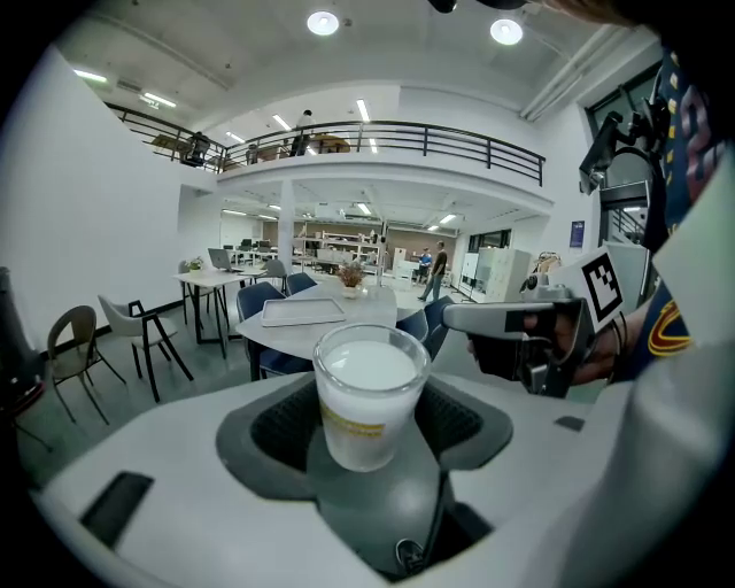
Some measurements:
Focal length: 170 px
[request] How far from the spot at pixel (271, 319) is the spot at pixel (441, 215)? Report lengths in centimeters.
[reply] ~524.9 cm
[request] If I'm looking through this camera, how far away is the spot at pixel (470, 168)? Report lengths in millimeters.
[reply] It's roughly 2407 mm from the lens.
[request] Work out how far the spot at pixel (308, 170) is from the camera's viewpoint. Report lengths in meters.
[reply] The camera is 2.920 m from the spot at pixel (308, 170).
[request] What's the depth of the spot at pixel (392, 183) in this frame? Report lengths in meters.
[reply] It's about 2.948 m away.
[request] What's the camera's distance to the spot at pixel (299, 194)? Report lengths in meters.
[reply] Estimated at 4.660 m.
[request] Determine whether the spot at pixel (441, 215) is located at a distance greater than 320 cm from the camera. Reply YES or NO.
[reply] YES
